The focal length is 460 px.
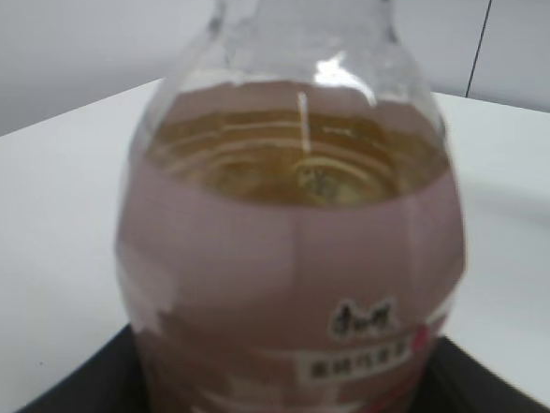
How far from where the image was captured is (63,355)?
0.179 m

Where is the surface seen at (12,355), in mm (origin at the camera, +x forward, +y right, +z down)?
(175, -100, 56)

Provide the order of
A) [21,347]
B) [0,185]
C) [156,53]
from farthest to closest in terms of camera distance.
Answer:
[156,53], [0,185], [21,347]

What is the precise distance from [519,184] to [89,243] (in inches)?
12.75

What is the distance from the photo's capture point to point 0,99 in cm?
42.2

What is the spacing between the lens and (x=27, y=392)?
0.537ft

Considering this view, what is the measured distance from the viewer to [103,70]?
1.649 feet

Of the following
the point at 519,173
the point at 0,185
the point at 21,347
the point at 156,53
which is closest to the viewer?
the point at 21,347

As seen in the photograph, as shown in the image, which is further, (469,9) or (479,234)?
(469,9)

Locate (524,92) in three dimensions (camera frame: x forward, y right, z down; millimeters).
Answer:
(525, 281, -129)

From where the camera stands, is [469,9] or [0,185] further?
[469,9]

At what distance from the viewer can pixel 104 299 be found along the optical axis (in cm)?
20.7

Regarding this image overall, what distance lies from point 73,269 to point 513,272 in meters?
0.240

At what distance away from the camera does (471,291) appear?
0.251 metres

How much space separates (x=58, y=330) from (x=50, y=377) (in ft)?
0.076

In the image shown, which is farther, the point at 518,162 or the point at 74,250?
the point at 518,162

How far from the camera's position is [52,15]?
435 millimetres

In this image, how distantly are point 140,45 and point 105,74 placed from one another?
5.6 cm

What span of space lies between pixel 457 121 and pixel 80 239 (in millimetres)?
387

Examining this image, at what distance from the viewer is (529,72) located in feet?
1.683

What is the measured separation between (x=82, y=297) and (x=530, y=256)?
0.258 metres

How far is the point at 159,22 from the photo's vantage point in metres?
0.535

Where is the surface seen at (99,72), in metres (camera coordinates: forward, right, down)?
(0.499, -0.192, -0.146)
